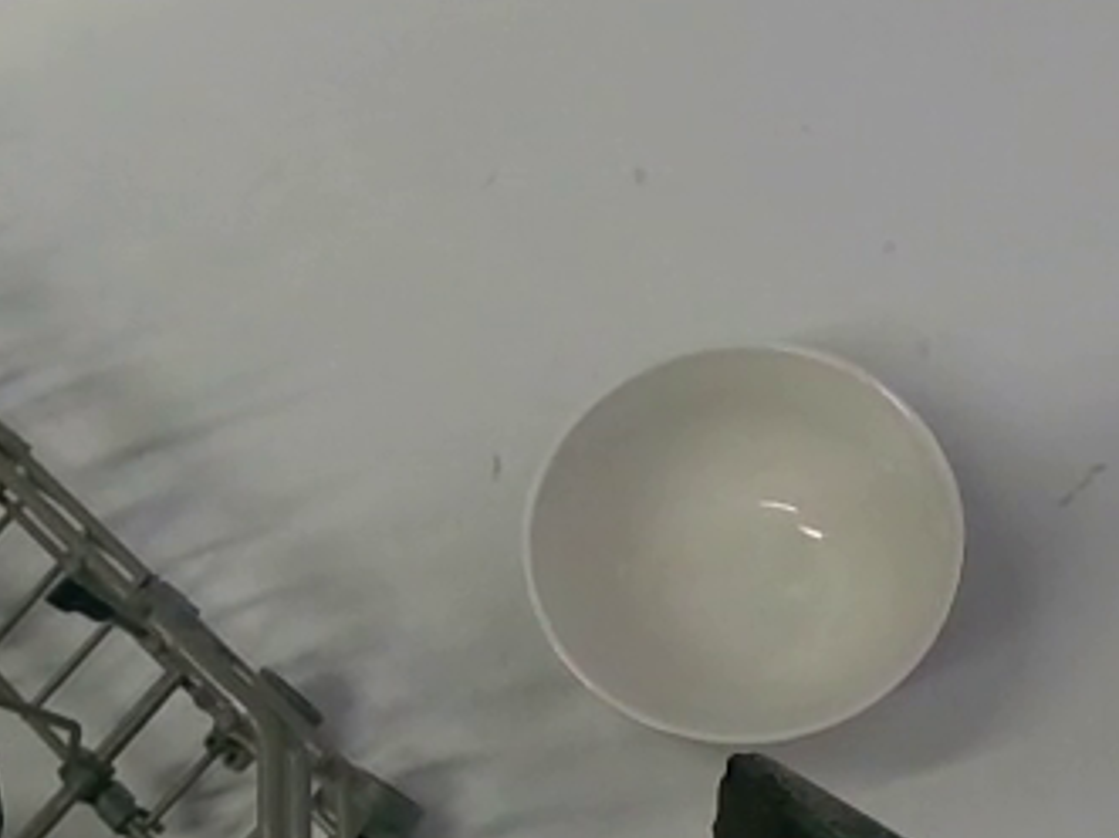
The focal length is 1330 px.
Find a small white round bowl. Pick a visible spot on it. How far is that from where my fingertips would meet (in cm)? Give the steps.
Where the fingertips would meet: at (349, 783), depth ≈ 14.9 cm
Small white round bowl: at (748, 515), depth ≈ 41.8 cm
Ahead = object depth - fingertip depth = 41.8 - 14.9 = 26.9 cm
Right of the fingertips ≈ 11.6 cm
Down from the fingertips ≈ -5.1 cm
Distance = √(ahead² + right² + down²) = √(26.9² + 11.6² + (-5.1)²) = 29.7 cm
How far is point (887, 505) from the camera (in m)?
0.383
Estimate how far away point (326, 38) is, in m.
0.521
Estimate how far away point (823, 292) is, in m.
0.436
